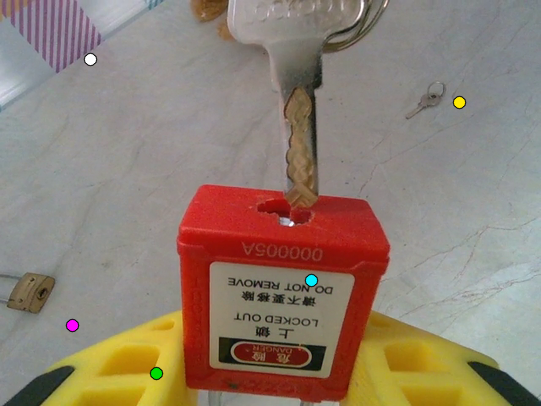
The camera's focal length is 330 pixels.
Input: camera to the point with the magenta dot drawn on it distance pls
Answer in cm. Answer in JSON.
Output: {"answer_cm": 25.4}
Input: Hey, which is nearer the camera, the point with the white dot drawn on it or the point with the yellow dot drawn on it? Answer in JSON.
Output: {"answer": "point with the yellow dot drawn on it"}
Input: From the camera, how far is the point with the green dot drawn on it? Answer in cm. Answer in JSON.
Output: {"answer_cm": 6.1}
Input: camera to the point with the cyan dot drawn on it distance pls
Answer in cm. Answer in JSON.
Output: {"answer_cm": 6.0}
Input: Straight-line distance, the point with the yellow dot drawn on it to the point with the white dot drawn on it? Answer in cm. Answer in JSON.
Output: {"answer_cm": 47.6}
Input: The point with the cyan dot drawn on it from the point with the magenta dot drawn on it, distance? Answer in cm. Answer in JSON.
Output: {"answer_cm": 26.3}
